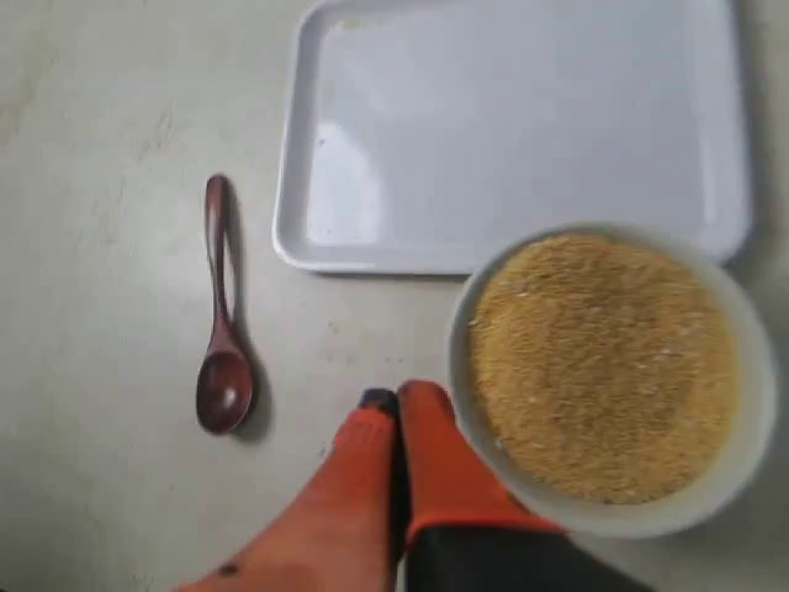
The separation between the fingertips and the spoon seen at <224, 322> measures 28 centimetres.
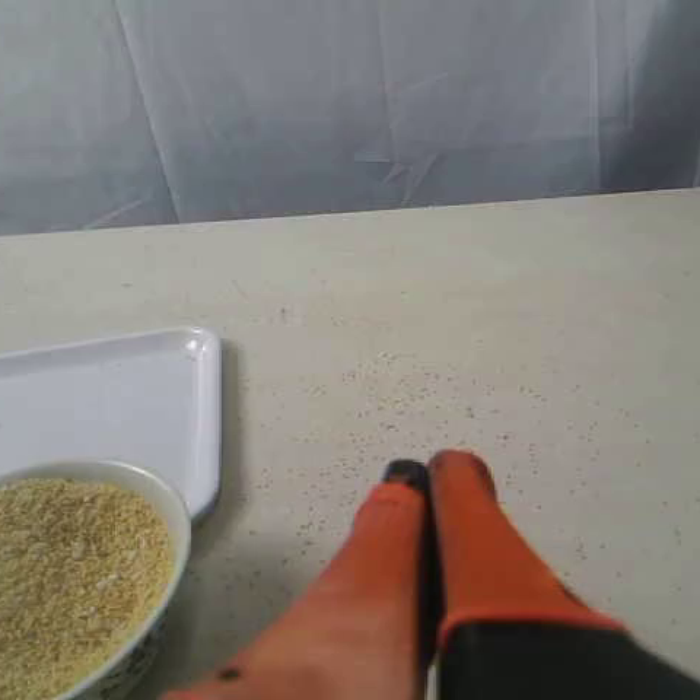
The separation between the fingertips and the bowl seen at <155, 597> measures 19 centimetres.
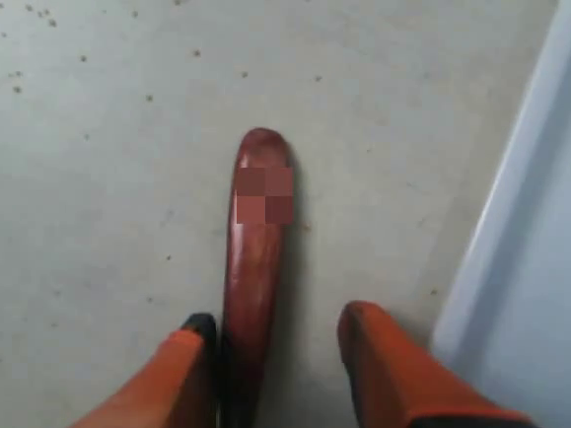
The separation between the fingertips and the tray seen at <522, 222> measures 7 centimetres.
